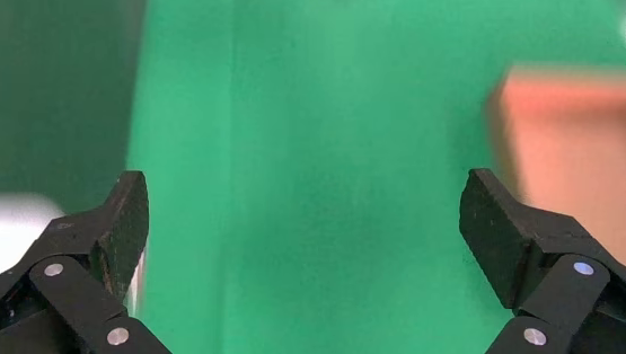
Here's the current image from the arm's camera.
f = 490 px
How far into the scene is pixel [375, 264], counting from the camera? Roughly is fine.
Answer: roughly 44 centimetres
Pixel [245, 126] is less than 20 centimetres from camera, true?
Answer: no
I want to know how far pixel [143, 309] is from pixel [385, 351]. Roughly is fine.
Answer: roughly 20 centimetres
